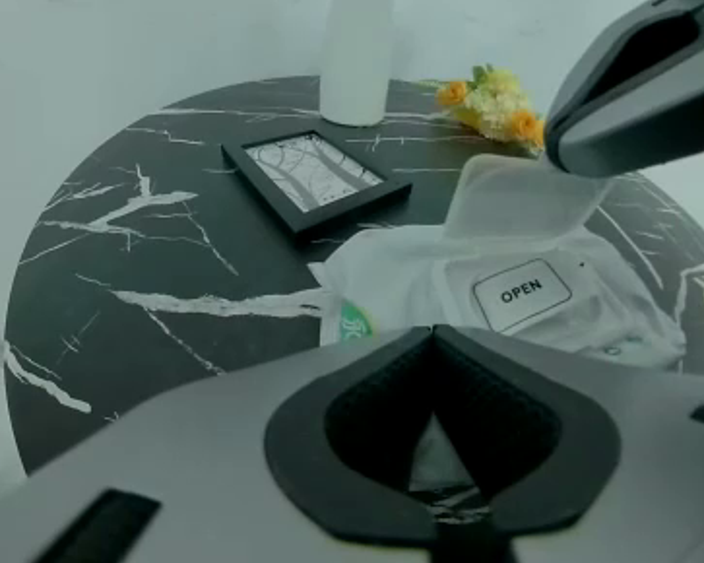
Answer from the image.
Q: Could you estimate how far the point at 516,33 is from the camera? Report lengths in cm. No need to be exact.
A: 39
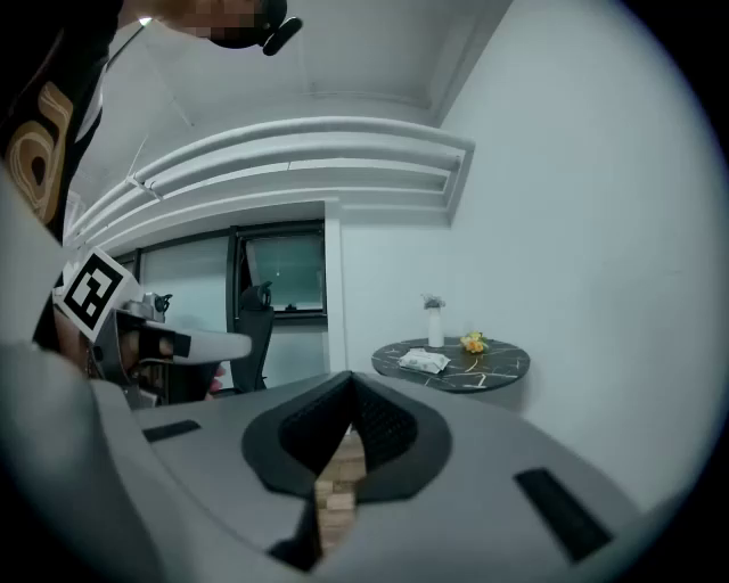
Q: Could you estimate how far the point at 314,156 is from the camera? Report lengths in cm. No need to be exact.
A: 99
